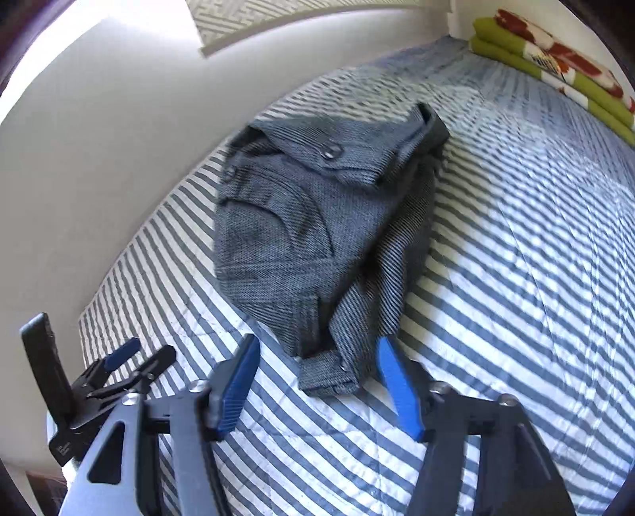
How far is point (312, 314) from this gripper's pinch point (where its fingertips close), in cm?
7.0

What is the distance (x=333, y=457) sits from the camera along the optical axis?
19.2 centimetres

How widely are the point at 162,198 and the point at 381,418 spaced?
62.5 centimetres

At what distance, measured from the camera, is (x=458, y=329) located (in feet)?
0.68

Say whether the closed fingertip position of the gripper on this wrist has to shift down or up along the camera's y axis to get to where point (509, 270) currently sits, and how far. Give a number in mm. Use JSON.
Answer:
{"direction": "up", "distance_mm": 40}

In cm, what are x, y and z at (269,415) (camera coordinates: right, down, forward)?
(-5.3, 15.4, 23.0)

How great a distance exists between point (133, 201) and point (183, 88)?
11.47 inches

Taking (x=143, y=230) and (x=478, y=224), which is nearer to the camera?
(x=478, y=224)

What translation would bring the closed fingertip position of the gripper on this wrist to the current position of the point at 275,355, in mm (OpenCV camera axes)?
(-48, 54, 128)

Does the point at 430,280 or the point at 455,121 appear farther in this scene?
the point at 455,121

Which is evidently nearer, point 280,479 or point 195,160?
point 280,479

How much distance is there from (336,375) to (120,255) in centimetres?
56.0

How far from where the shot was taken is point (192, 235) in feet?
1.31

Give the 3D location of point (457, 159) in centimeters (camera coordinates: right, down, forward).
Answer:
(22.1, -18.0, 31.1)

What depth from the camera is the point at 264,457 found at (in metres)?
0.20

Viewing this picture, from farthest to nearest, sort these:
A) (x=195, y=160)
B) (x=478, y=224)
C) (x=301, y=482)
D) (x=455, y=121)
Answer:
(x=195, y=160)
(x=455, y=121)
(x=478, y=224)
(x=301, y=482)

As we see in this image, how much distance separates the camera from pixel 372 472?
0.17m

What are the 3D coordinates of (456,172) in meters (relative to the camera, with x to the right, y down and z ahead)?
(0.205, -0.150, 0.299)

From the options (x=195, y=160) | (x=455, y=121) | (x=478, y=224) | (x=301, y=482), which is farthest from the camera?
(x=195, y=160)

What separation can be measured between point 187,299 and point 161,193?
0.34 meters

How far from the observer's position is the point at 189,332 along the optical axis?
31.0 centimetres

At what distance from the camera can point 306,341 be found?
0.21m

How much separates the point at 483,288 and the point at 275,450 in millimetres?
280

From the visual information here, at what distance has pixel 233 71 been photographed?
43.4 centimetres

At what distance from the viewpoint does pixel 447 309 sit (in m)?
0.22

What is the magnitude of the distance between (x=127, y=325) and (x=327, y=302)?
0.39 meters

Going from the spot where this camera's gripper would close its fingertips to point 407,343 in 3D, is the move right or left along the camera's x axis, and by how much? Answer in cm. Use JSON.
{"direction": "right", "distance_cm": 8.6}
